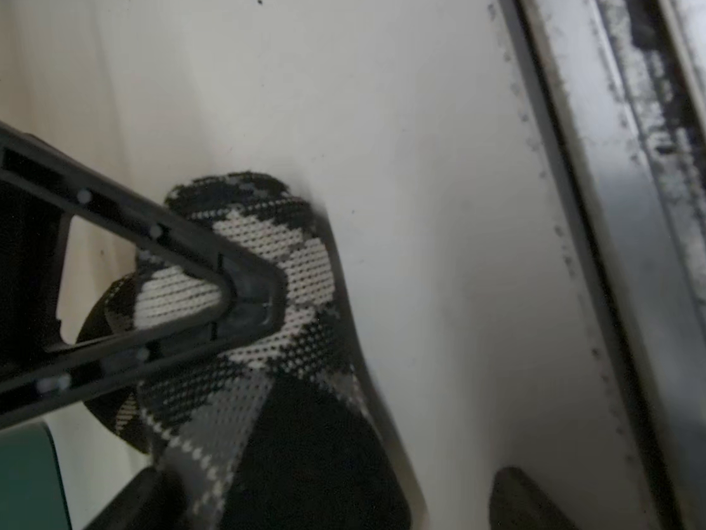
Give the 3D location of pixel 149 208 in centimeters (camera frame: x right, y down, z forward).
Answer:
(-4.6, -1.2, 9.5)

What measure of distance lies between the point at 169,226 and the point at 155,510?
0.056m

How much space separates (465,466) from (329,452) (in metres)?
0.035

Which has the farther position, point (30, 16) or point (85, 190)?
point (30, 16)

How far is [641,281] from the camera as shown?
0.078 meters

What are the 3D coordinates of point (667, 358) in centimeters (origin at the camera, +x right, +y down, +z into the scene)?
(5.5, 1.5, 7.7)

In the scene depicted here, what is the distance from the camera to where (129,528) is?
7.6 cm

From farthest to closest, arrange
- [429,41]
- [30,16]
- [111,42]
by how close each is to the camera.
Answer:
[30,16] > [111,42] > [429,41]

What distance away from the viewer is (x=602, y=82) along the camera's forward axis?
7.7 centimetres

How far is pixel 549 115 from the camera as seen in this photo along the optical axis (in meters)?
0.085

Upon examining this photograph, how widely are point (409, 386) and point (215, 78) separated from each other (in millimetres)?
114

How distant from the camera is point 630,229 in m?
0.078

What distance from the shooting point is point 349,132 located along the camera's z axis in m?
0.113

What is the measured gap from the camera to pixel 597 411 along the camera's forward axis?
0.087 metres

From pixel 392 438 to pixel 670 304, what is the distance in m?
0.072

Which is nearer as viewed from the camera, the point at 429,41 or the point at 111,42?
the point at 429,41

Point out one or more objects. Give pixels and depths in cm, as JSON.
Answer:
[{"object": "metal rail", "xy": [649, 265], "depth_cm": 7.7}, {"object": "black-grey-white argyle sock", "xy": [252, 372], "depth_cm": 9.6}]

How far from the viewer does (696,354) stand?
75mm
